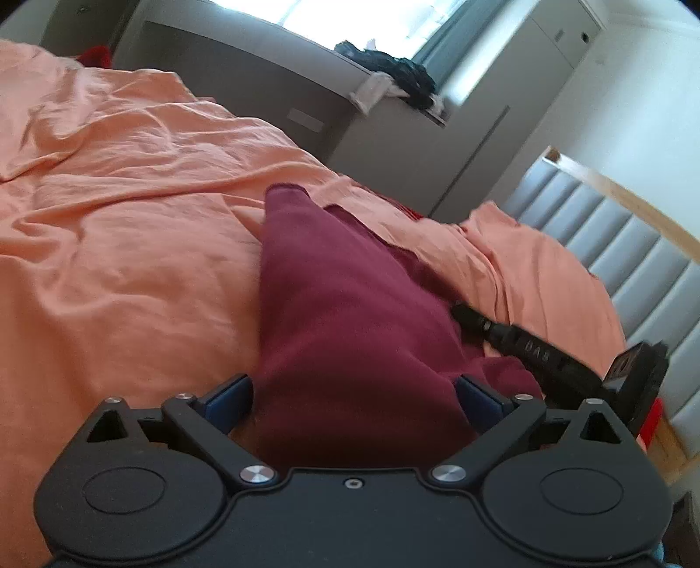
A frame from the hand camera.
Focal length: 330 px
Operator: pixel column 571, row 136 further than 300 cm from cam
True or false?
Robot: False
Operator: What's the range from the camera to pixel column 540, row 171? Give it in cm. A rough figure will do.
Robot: ~132 cm
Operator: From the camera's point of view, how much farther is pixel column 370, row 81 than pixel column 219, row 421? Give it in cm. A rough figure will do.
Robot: ~129 cm
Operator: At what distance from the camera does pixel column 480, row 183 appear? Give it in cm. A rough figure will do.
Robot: ~190 cm
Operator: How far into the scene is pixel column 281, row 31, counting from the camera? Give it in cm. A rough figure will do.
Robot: ~117 cm
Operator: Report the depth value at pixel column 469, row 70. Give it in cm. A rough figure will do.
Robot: ~160 cm
